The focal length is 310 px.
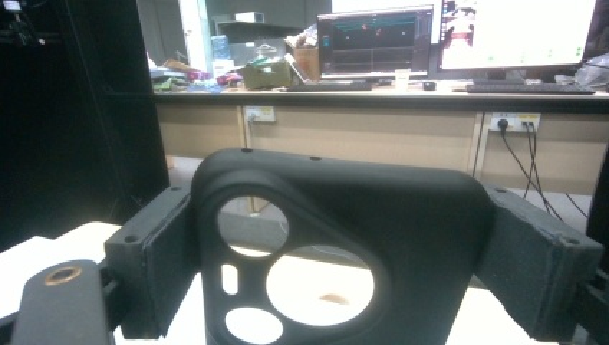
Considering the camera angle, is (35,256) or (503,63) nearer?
(35,256)

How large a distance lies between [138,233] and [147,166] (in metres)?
1.569

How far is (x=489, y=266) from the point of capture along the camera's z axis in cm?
8.6

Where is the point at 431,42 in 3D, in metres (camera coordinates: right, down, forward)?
(0.661, -0.678, 1.615)

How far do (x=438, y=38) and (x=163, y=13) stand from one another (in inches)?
149.33

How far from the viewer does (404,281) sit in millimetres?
86

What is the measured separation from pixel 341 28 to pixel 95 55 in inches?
46.77

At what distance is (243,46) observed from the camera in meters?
4.627

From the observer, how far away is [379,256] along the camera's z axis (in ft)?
0.274

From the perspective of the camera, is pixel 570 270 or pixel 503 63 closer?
pixel 570 270

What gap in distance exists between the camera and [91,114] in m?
1.344

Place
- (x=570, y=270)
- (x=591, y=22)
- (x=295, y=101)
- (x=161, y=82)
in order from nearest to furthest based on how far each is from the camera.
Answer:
(x=570, y=270)
(x=295, y=101)
(x=591, y=22)
(x=161, y=82)

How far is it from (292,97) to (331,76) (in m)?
0.821

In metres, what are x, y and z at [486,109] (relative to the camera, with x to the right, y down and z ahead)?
(0.584, -0.202, 0.998)

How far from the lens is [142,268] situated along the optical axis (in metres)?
0.066

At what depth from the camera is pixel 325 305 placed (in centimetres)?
38.9

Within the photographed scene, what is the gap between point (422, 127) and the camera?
4.761 ft
